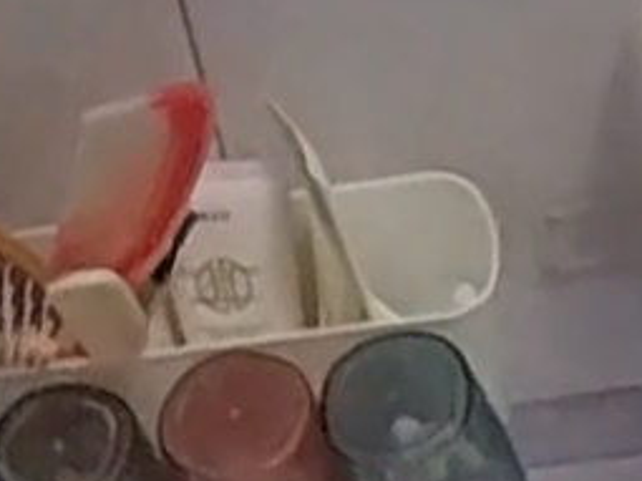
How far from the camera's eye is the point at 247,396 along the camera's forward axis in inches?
21.63

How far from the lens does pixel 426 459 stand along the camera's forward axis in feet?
1.90

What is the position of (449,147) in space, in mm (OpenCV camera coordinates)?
(50, -36, 614)

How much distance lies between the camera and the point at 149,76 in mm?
597

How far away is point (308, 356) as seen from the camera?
1.829 feet

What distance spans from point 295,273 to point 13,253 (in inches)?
4.67

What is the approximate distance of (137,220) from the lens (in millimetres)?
534

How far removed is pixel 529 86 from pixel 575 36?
26 millimetres

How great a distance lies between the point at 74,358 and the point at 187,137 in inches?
4.04

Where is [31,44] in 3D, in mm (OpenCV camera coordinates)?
(-108, -73, 590)

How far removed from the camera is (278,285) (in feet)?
1.96

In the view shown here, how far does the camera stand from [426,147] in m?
0.61

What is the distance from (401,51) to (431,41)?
1.2cm

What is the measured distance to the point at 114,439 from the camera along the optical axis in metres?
0.55

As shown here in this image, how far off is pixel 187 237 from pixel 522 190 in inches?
5.27

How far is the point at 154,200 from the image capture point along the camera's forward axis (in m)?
0.53

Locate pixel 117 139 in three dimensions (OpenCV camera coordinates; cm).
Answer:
(-6.4, -3.2, 50.0)
